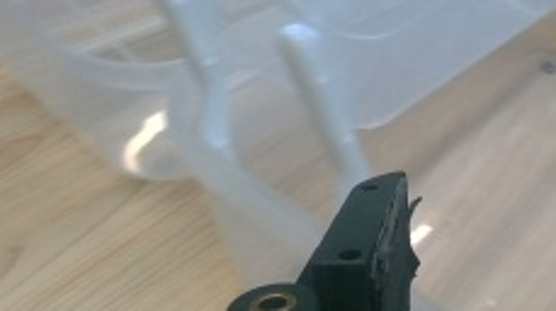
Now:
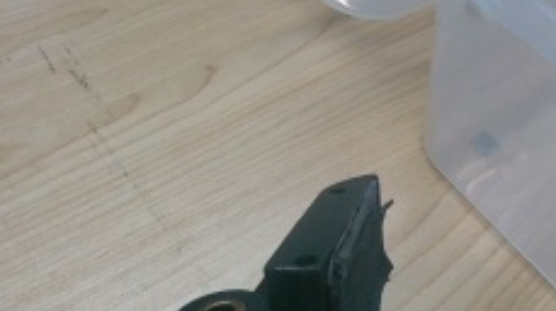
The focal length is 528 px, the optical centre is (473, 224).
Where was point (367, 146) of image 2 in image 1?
[184, 300]
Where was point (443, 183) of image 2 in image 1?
out of view
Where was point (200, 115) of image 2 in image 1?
[3, 302]
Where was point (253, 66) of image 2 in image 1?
[63, 239]
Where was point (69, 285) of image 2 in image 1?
out of view
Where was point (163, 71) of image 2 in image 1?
out of view
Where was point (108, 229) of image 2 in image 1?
out of view
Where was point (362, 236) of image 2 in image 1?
on the gripper
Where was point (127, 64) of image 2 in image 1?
out of view
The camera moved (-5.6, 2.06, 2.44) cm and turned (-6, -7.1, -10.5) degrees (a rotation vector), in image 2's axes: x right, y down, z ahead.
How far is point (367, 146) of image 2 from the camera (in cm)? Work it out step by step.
In image 1: (184, 300)
Lens distortion: small
With the camera's turn undone = (184, 300) rotated by (6, 7.1, 10.5) degrees = (261, 197)
Parallax in x = 261 - 367 = -106 px
Pixels from centre = 261 - 473 = -212 px
Depth = (focal length × move right - pixels from centre × move ahead) / parallax = (528 × (-5.6) - (-212) × 2.44) / (-106) = (-2956.8 - (-517.28)) / (-106) = -2439.52 / (-106) = 23.0 cm
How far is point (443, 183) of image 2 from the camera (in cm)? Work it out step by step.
In image 1: out of view, so can't triangulate
Depth by eye ≈ 22.3 cm
